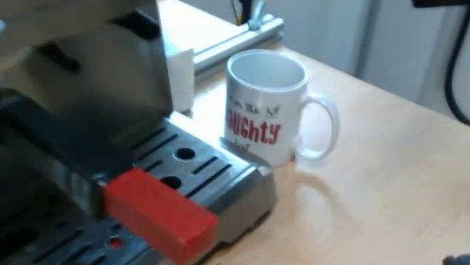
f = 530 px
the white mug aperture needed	110 millimeters
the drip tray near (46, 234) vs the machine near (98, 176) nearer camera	The machine
